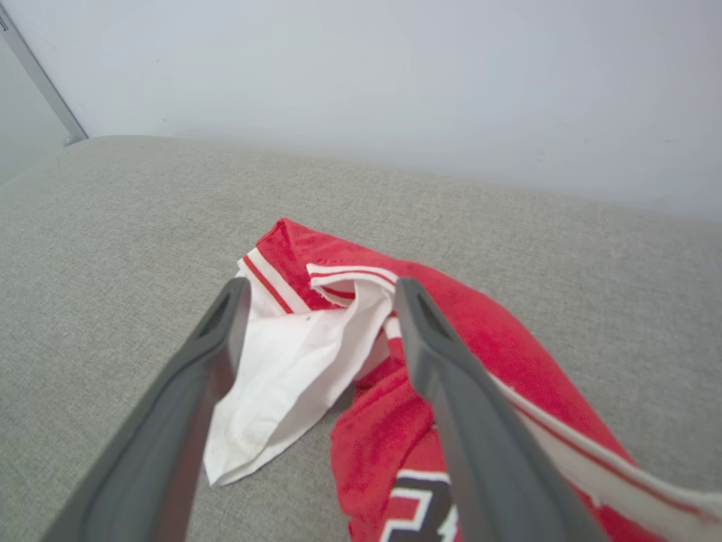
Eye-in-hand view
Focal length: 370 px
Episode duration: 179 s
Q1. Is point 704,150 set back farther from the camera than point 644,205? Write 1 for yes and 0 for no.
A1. 0

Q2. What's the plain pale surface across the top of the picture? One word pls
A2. Wall

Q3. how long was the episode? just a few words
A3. 179 seconds

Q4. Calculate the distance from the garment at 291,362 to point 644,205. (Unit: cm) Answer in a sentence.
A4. They're about 43.6 centimeters apart.

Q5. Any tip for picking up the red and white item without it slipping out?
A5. Pinch a raised fold firmly and lift slowly so it doesn't slide out.

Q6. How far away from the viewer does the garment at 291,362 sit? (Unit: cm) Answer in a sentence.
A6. That's 17.3 centimeters.

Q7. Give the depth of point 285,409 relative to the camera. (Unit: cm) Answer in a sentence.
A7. The depth is 16.4 centimeters.

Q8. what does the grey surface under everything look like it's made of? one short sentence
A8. It looks like it's covered in a woven grey fabric.

